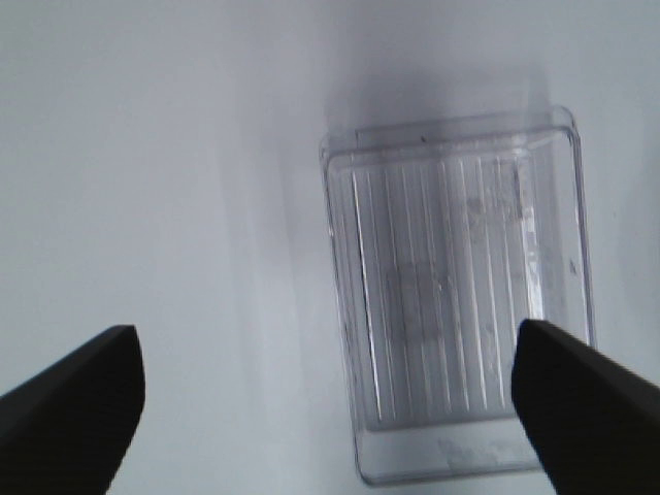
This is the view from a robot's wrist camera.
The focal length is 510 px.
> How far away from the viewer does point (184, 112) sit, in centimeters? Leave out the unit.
31.9
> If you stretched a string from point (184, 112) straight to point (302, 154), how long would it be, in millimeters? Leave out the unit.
78
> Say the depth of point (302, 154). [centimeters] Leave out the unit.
31.8
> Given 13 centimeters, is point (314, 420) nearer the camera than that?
nope
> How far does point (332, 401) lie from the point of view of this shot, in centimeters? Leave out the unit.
32.5
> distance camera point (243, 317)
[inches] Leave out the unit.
12.7
